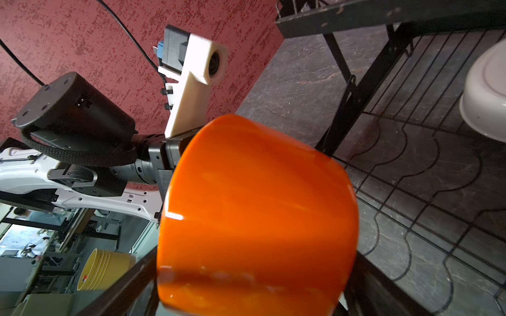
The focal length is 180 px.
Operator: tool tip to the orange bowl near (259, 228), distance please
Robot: 1.6 inches.
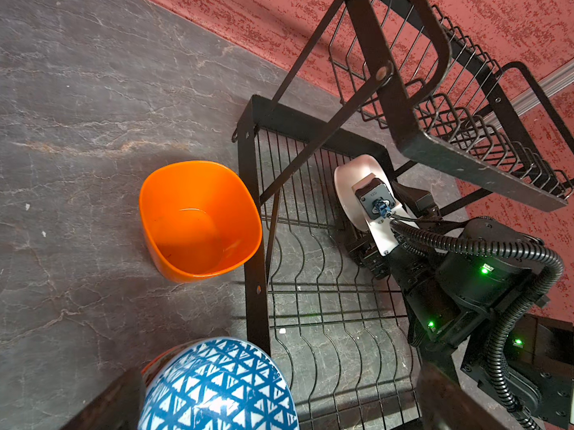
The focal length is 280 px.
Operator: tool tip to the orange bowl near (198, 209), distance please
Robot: 10.8 inches.
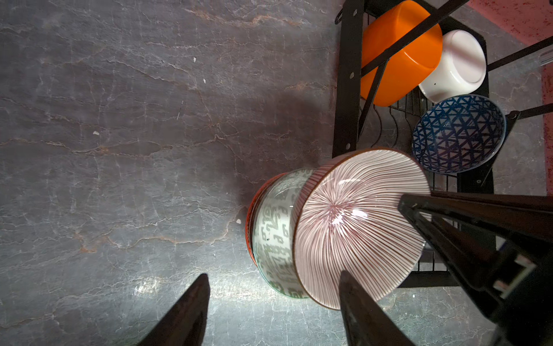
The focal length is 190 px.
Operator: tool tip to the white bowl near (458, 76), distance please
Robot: 16.1 inches.
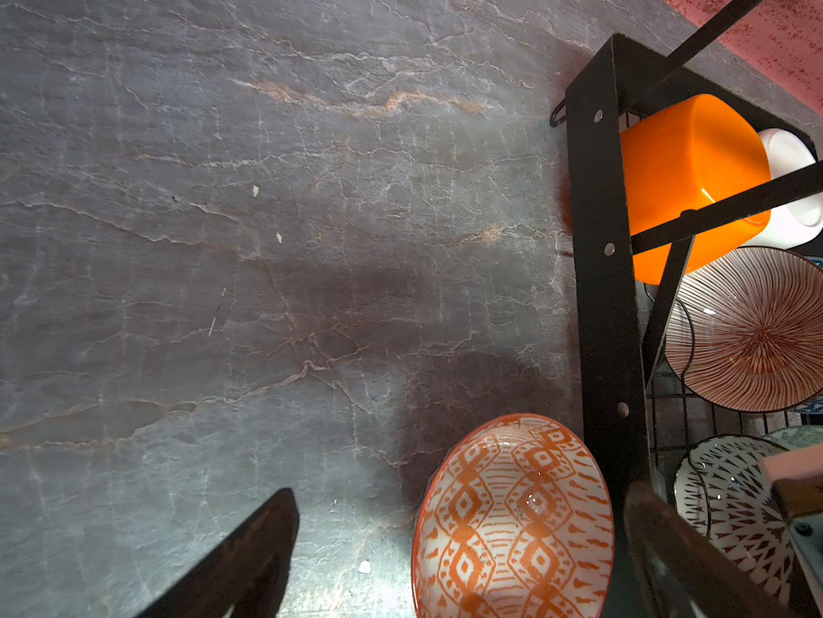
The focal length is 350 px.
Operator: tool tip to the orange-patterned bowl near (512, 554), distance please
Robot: 5.8 inches.
